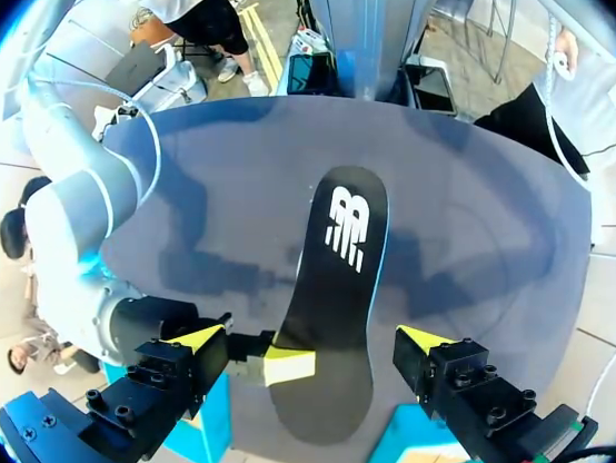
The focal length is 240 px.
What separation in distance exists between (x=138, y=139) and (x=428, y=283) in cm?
84.0

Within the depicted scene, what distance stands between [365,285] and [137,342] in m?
0.191

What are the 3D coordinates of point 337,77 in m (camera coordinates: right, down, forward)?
(0.117, -0.634, 0.813)

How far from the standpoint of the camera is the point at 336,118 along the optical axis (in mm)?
437

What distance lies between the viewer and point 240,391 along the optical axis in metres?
0.463

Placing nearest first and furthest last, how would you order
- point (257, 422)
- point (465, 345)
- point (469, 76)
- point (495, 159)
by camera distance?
point (465, 345) → point (495, 159) → point (257, 422) → point (469, 76)

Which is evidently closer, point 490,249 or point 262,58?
point 490,249

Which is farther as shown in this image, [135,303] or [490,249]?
[490,249]

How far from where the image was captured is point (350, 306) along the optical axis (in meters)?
0.159

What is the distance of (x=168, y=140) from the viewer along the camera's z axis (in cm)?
50.8

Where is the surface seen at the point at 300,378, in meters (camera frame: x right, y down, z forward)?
(-0.006, 0.118, 0.163)

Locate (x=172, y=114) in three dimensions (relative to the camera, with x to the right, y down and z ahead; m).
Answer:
(-0.370, -0.325, 0.510)

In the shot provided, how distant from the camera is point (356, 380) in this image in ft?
0.511

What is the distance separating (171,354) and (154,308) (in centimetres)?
13.9

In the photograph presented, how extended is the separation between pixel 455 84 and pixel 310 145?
4.502ft

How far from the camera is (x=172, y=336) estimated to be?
153 mm

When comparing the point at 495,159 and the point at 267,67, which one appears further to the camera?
the point at 267,67

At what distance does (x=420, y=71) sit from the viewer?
79.9 cm

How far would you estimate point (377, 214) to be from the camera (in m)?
0.164

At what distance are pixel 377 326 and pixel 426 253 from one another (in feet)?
0.556

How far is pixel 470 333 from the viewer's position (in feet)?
1.243

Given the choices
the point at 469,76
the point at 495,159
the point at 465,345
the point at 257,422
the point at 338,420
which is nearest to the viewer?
the point at 465,345

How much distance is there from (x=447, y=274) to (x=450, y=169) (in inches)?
8.17
